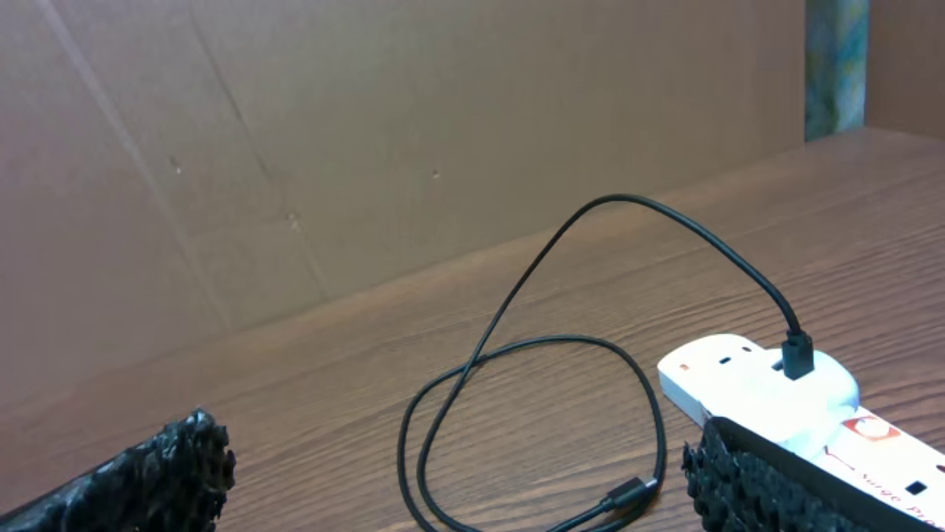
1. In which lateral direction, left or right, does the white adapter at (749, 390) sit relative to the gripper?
right
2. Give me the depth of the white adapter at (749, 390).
24.6 cm
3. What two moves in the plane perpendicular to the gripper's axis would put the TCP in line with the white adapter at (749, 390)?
14.5 cm right, 9.1 cm down
